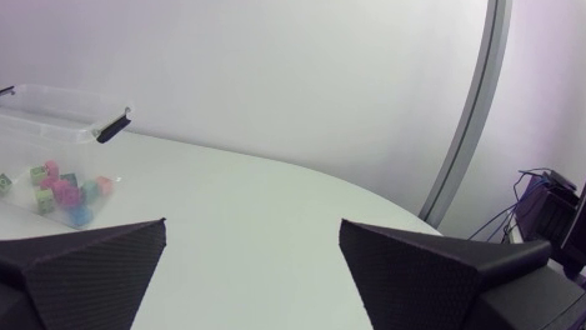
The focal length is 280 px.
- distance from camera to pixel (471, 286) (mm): 45
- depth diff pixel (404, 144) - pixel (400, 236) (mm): 806
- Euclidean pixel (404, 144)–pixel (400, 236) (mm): 877
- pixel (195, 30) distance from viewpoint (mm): 647
